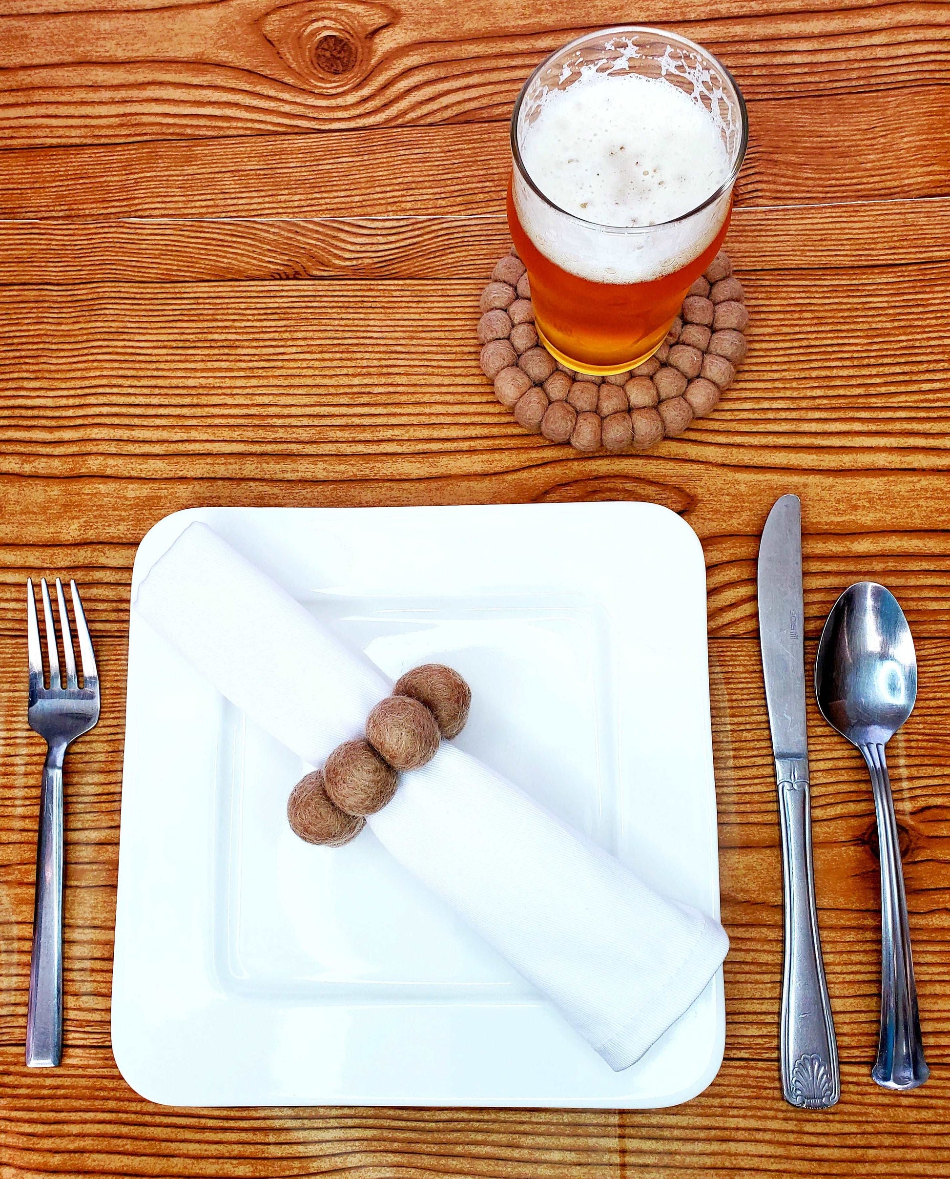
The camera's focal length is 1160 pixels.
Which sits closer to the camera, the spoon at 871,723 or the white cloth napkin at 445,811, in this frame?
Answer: The white cloth napkin is nearer.
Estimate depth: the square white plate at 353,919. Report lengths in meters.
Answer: That's 0.436 m.
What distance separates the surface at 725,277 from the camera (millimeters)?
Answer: It's roughly 488 mm from the lens.
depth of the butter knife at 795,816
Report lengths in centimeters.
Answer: The camera is 44.7 cm from the butter knife at 795,816.
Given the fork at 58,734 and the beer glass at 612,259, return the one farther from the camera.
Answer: It would be the fork.
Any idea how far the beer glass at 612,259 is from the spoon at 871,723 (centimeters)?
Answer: Somewhere around 20.8 cm.
